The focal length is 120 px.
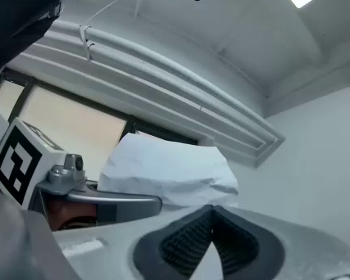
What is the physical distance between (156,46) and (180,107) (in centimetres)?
96.9

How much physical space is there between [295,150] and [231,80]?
154.1 cm

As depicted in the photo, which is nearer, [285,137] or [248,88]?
[285,137]

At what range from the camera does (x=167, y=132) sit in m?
1.703

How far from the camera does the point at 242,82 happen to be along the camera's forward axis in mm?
1983

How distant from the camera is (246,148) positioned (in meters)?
1.808

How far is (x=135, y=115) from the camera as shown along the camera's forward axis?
5.196 feet

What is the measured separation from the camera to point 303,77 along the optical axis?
49.24 inches

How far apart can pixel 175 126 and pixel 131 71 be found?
0.787 metres

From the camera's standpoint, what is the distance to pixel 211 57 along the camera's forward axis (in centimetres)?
185.7

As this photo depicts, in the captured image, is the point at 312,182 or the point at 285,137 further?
the point at 285,137

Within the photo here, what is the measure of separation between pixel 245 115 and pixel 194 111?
0.634 m

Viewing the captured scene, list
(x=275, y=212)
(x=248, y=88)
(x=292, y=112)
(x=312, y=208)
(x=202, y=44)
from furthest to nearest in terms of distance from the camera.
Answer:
(x=248, y=88) → (x=202, y=44) → (x=292, y=112) → (x=275, y=212) → (x=312, y=208)

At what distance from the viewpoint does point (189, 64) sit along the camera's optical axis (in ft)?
5.499

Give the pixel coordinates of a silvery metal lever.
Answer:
[100,202]

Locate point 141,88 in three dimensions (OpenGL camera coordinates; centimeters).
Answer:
(-40.1, 59.2, -141.0)

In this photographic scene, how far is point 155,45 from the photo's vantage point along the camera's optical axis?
5.172 ft

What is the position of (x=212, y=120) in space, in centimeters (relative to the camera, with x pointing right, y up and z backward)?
(50.2, 26.8, -161.3)
